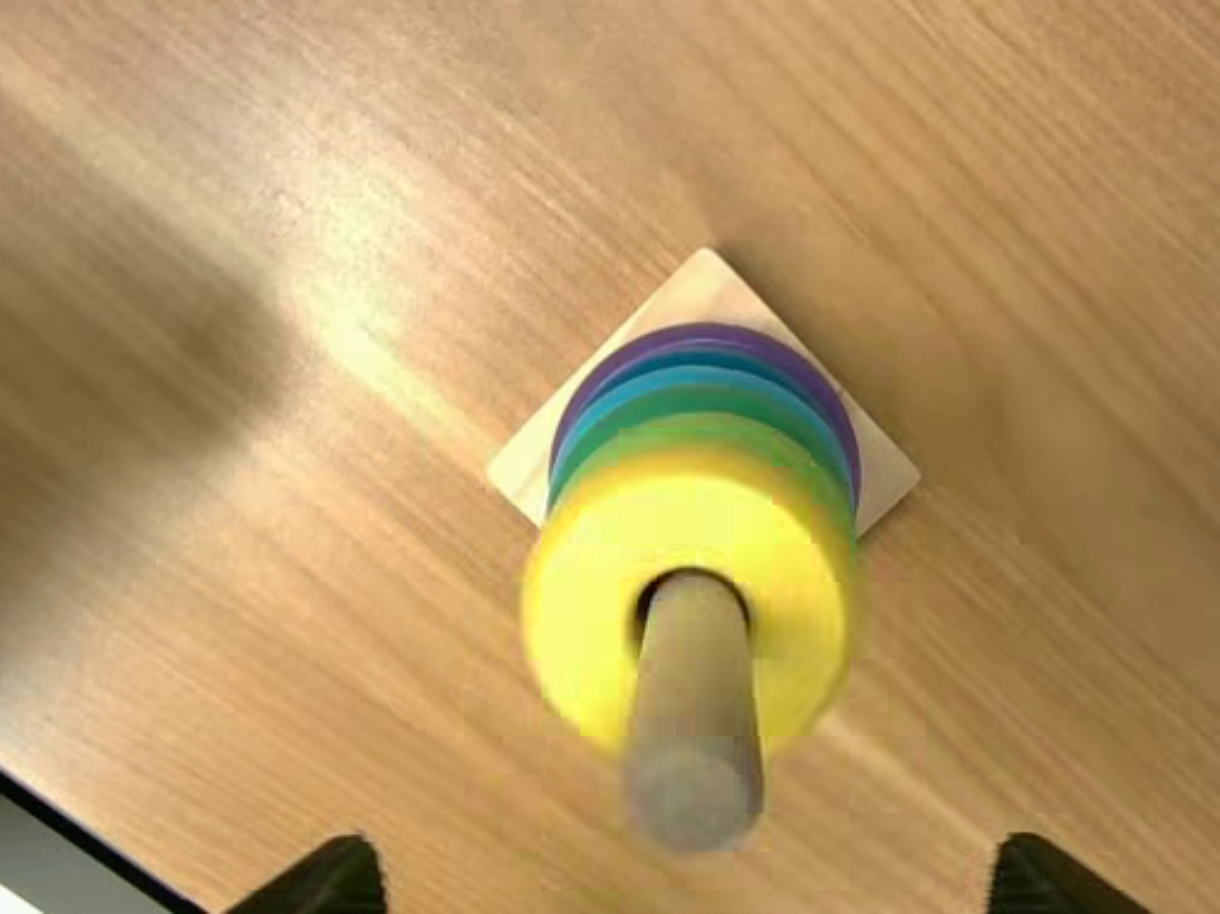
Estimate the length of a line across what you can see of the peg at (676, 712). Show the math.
Real size ≈ 1.4 cm
Edges: (628, 716), (756, 707)
Size in pixels = sqrt((756 - 628)^2 + (716 - 707)^2) = 128 px
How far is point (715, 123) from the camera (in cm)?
24.4
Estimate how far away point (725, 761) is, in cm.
8.7
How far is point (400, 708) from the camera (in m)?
0.287
